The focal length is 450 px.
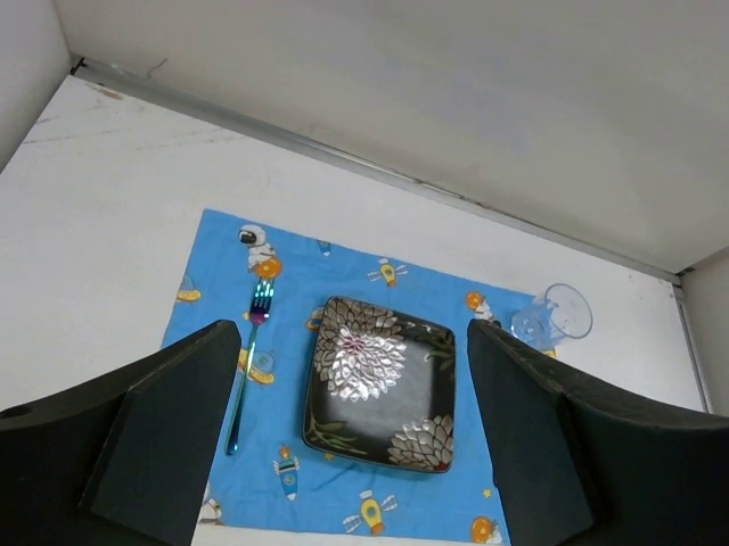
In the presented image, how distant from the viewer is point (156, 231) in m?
0.550

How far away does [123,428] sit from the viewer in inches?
3.17

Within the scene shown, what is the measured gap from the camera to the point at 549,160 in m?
0.698

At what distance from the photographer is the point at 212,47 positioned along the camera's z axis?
58.1 cm

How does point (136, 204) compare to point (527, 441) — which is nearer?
point (527, 441)

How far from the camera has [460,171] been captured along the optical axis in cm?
73.5

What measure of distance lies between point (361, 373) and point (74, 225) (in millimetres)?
384

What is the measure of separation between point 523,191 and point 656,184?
0.684 feet

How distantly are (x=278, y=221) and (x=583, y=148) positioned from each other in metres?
0.468

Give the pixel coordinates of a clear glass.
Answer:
(554, 315)

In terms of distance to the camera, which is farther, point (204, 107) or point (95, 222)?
point (204, 107)

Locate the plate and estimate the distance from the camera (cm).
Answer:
(381, 383), 56.0 cm

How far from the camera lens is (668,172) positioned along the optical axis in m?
0.695

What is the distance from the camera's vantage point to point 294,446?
0.499 m

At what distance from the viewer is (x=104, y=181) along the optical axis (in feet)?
1.817

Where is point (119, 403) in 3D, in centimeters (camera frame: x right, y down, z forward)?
(-4.5, 2.3, 8.0)

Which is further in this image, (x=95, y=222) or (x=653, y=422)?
(x=95, y=222)

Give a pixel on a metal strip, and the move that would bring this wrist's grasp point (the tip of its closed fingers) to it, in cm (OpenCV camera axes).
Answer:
(376, 171), offset (2.0, -19.2, 57.7)

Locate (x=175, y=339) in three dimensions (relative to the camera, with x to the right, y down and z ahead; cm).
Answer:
(-21.7, 6.8, 50.3)

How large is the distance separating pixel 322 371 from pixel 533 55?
469 millimetres
